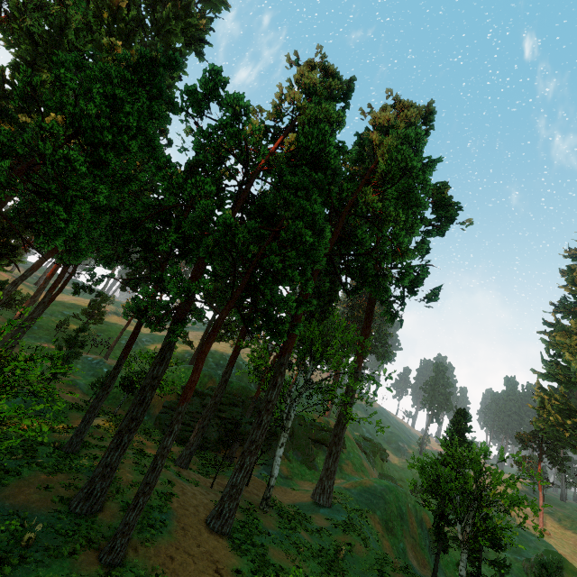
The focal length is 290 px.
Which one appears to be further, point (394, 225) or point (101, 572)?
point (394, 225)

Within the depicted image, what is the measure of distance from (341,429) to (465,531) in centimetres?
1408

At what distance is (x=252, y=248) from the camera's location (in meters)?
16.0

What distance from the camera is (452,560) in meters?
33.2

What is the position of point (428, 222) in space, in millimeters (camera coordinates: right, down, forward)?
(16461, -7781, 33875)

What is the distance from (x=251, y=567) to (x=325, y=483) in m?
16.3

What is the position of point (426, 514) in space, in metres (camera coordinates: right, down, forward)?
(17.27, 28.18, 36.00)

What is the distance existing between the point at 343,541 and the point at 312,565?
6.64 meters

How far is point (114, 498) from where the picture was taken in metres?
14.5

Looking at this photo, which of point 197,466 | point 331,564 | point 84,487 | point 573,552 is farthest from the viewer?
point 573,552

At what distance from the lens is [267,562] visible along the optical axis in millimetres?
15531

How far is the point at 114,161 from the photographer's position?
45.9ft

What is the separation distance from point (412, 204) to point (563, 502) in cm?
9237

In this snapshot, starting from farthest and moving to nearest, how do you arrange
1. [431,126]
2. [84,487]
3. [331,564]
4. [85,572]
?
1. [431,126]
2. [331,564]
3. [84,487]
4. [85,572]

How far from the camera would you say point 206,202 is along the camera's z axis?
14594mm

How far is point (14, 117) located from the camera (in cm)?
2520

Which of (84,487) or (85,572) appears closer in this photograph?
(85,572)

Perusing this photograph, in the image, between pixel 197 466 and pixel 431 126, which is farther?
pixel 431 126

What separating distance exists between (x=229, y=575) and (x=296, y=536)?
26.7 ft

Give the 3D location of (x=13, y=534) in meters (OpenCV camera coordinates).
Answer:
(-10.20, 9.09, 10.68)

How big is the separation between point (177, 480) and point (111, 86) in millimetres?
24109

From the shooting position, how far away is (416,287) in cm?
2838

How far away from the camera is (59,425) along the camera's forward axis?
2141cm
